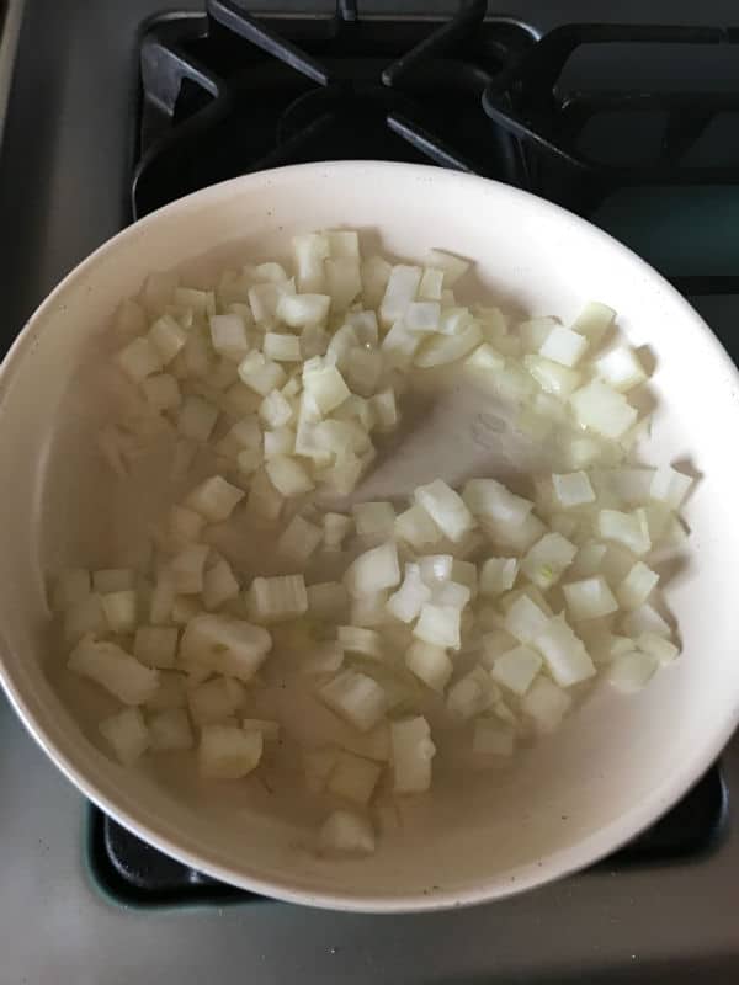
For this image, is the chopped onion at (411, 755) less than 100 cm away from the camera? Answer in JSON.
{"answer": true}
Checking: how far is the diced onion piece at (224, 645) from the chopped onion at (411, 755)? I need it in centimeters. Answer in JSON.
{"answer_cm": 7.2}
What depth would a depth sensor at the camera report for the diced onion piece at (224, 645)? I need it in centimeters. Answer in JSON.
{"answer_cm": 50.0}
